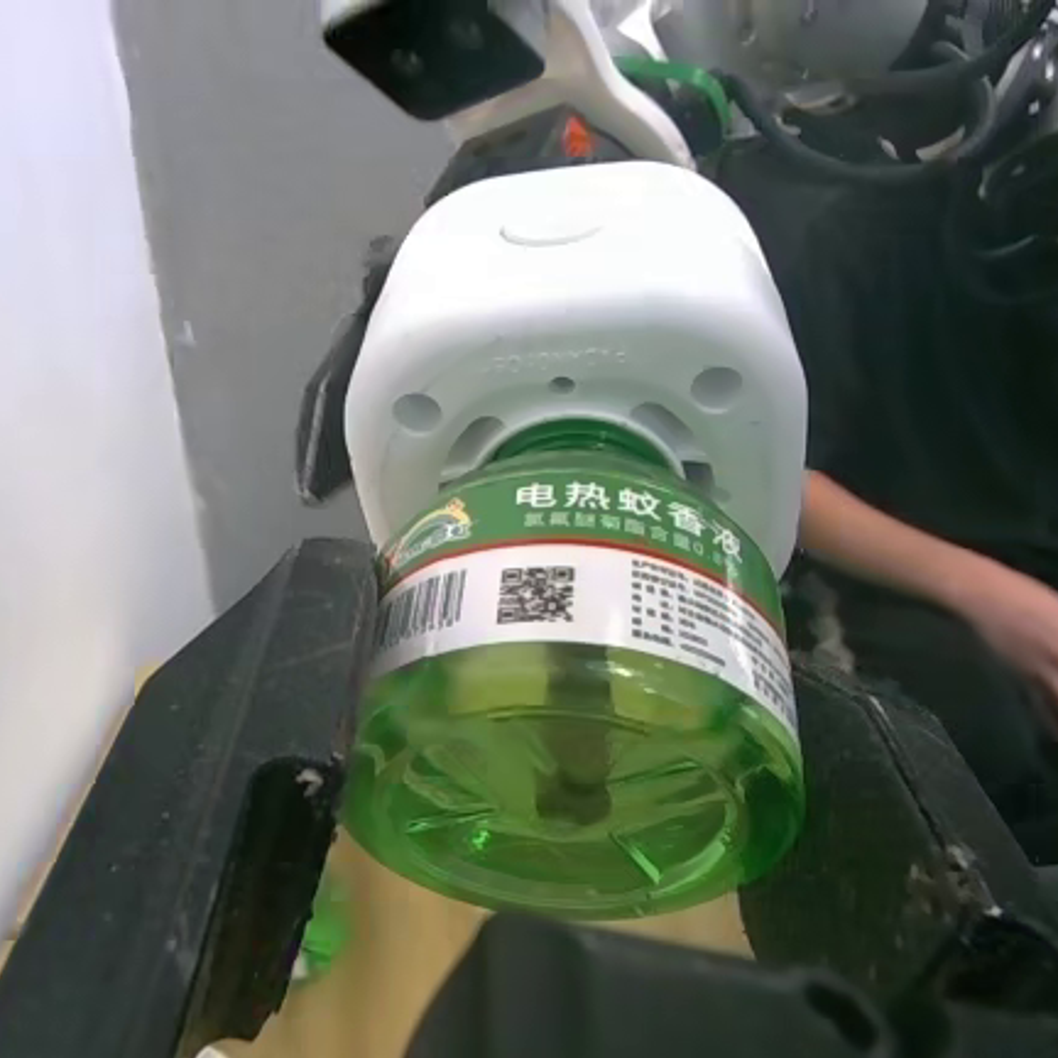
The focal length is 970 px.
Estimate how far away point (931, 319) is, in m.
0.816
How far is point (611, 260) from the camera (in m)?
0.098
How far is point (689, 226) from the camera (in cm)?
10.4
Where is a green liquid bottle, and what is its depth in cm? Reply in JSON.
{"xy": [576, 753], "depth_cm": 7.4}
